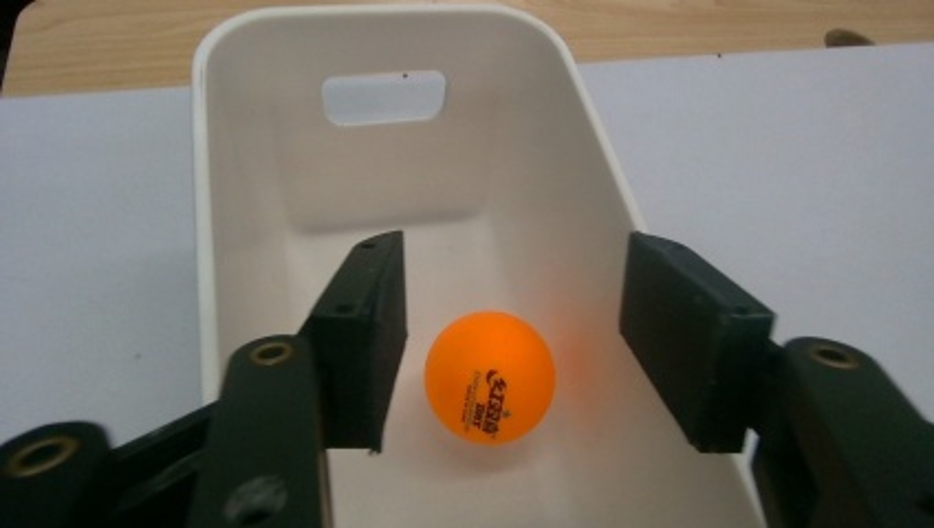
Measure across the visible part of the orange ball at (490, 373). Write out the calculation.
Physical size: about 3.9 cm
Endpoints: (490, 313), (490, 443)
Apparent size = 443 - 313 = 130 px
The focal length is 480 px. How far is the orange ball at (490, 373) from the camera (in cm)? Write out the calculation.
Depth = focal length * physical size / apparent size = 480 * 3.9 / 130 = 14.4 cm
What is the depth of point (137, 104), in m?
0.23
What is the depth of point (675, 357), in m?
0.08
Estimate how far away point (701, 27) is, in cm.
35.6
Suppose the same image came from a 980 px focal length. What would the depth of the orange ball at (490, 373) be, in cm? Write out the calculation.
Depth = focal length * physical size / apparent size = 980 * 3.9 / 130 = 29.4 cm
